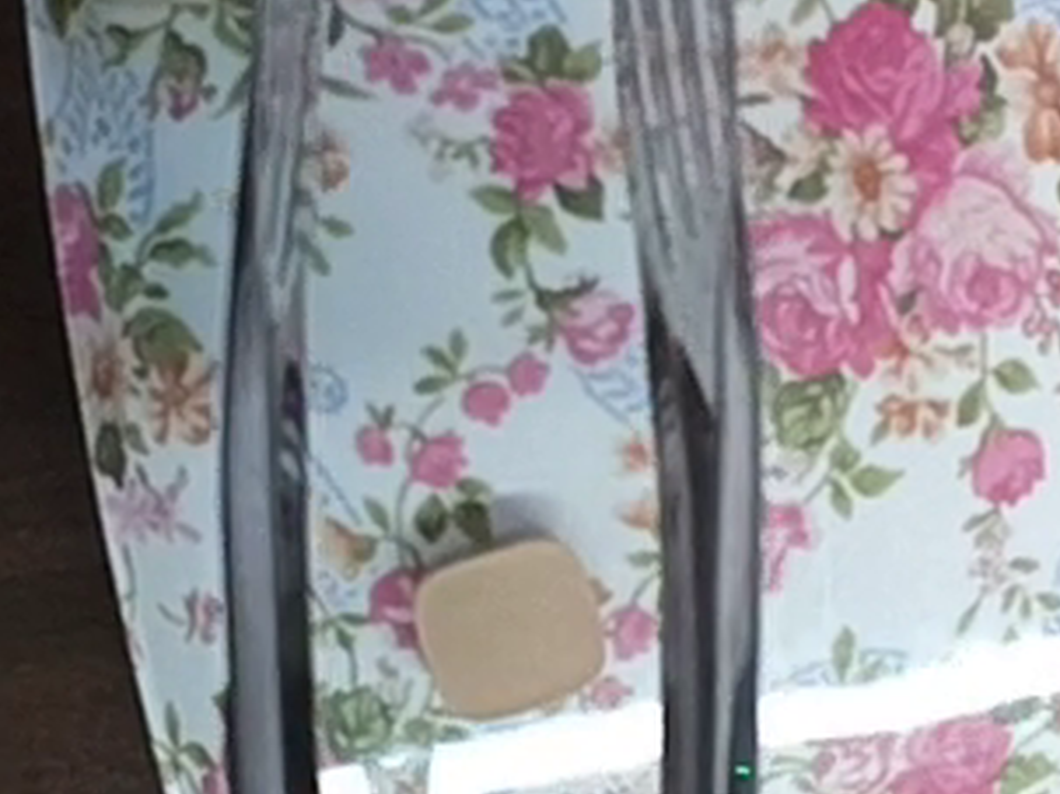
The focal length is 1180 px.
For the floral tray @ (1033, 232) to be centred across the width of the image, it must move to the left.
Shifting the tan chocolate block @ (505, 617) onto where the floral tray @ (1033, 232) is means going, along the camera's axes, 3.6 inches right, 2.5 inches up and 0.5 inches forward.
